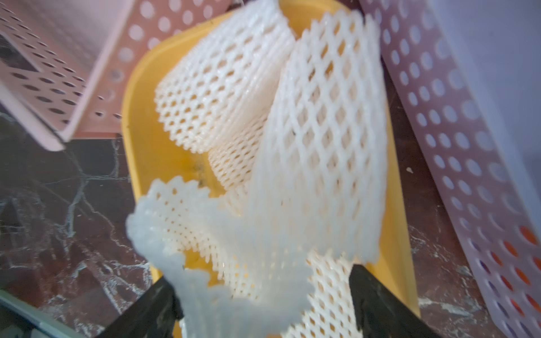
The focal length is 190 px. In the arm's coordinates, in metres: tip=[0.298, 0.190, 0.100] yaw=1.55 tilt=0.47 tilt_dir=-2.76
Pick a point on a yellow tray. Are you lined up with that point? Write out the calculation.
Yellow tray: at (156, 160)
Where the gripper would land: (284, 220)
Offset right in the picture: about -0.098 m
Offset up in the picture: about 0.053 m
Picture right, in the arm's axes = (cos(yaw), sin(yaw)) = (cos(1.55), sin(1.55)) = (0.021, 1.000)
Picture up, in the arm's axes = (-sin(yaw), cos(yaw)) = (-1.000, 0.021)
Move = offset right * picture right + offset up * picture up = -0.098 * (0.021, 1.000) + 0.053 * (-1.000, 0.021) = (-0.055, -0.097) m
New position = tip + move = (0.298, 0.190) + (-0.055, -0.097) = (0.243, 0.093) m
Distance to move = sqrt((-0.055)^2 + (-0.097)^2) = 0.112 m
Lined up (within 0.02 m)? 0.112 >= 0.02, so no
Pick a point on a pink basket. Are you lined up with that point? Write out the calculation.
Pink basket: at (81, 42)
Where the gripper would land: (284, 220)
Offset right in the picture: about -0.230 m
Offset up in the picture: about 0.175 m
Picture right, in the arm's axes = (cos(yaw), sin(yaw)) = (cos(1.55), sin(1.55)) = (0.021, 1.000)
Picture up, in the arm's axes = (-sin(yaw), cos(yaw)) = (-1.000, 0.021)
Move = offset right * picture right + offset up * picture up = -0.230 * (0.021, 1.000) + 0.175 * (-1.000, 0.021) = (-0.180, -0.226) m
New position = tip + move = (0.298, 0.190) + (-0.180, -0.226) = (0.118, -0.036) m
Distance to move = sqrt((-0.180)^2 + (-0.226)^2) = 0.289 m
Lined up (within 0.02 m)? 0.289 >= 0.02, so no
